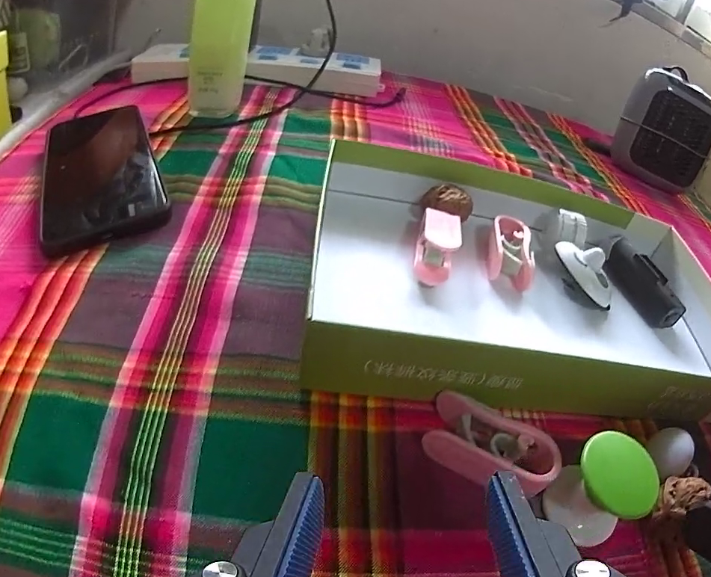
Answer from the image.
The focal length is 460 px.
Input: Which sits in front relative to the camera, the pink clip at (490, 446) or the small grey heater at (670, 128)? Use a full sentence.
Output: Of the pink clip at (490, 446) and the small grey heater at (670, 128), the shallower in depth is the pink clip.
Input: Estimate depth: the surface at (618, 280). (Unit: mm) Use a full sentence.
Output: From the viewpoint of this photo, the surface at (618, 280) is 255 millimeters away.
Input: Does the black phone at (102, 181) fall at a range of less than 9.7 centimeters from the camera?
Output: no
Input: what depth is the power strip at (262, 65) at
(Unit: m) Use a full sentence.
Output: Looking through the camera, the power strip at (262, 65) is about 0.402 meters away.
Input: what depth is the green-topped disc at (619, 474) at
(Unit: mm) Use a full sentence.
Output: The distance between the lens and the green-topped disc at (619, 474) is 123 millimeters.
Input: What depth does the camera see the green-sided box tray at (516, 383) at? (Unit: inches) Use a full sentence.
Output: The camera is separated from the green-sided box tray at (516, 383) by 6.2 inches.
